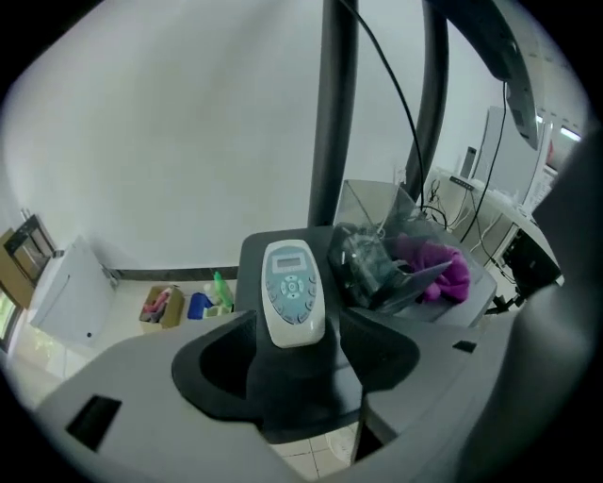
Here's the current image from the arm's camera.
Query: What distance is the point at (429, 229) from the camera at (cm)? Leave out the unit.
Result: 10.4
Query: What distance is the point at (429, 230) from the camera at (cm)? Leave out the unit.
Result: 10.4
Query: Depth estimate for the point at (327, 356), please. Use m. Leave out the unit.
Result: 0.099
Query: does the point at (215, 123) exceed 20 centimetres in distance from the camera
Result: yes
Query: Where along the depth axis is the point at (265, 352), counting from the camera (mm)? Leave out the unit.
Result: 100
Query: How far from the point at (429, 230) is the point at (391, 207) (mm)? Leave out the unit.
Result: 49
